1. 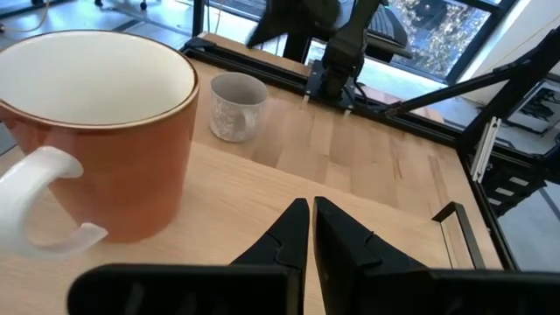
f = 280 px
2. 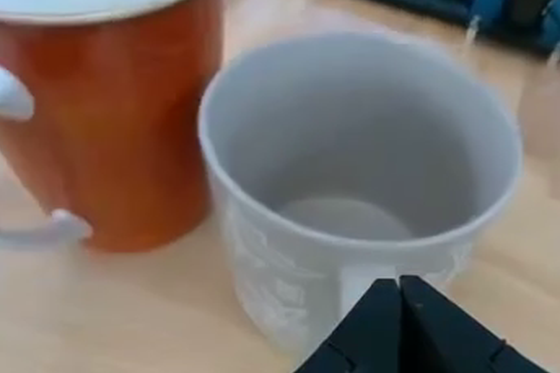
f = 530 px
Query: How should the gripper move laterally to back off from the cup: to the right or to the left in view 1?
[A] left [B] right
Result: [B]
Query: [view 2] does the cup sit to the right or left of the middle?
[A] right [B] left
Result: [B]
